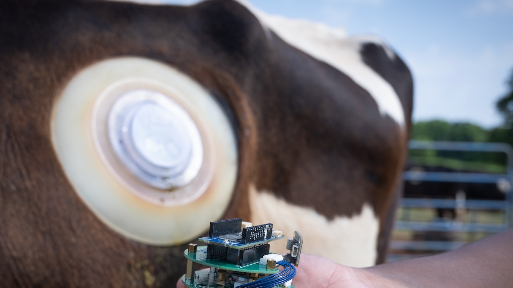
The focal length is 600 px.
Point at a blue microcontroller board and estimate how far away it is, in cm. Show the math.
Pixel: (236, 243)
Edge pixels: (200, 241), (284, 237)
Span in pixels = sqrt((284 - 200)**2 + (241 - 237)**2) = 84 px
True span ~ 5.3 cm
Depth = focal length * true span / span in pixels = 600 * 5.3 / 84 = 37.9 cm
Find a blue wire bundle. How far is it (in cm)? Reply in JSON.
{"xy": [270, 279], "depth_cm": 36.2}
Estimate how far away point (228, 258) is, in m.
0.383
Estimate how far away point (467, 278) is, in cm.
43.2
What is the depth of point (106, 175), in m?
0.536
